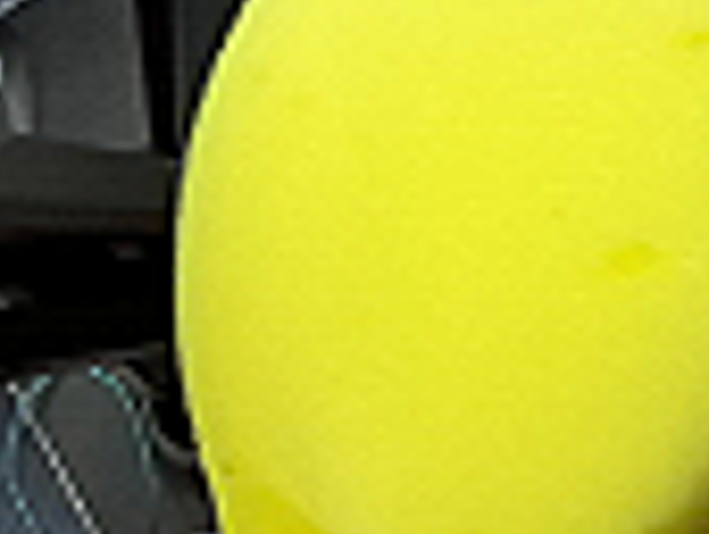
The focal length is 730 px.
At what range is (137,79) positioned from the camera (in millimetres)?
539

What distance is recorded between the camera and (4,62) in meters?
0.60

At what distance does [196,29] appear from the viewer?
1.798 ft

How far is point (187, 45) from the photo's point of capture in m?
0.55

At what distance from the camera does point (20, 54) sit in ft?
1.94

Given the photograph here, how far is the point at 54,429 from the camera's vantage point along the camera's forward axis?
1.748 feet

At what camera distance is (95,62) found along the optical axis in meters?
0.55

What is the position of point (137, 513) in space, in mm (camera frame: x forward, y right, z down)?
(494, -151, 171)

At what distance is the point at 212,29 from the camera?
0.54 metres

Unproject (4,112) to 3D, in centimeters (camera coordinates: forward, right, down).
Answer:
(59.5, -29.1, -12.8)

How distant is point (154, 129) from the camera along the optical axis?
53.9cm
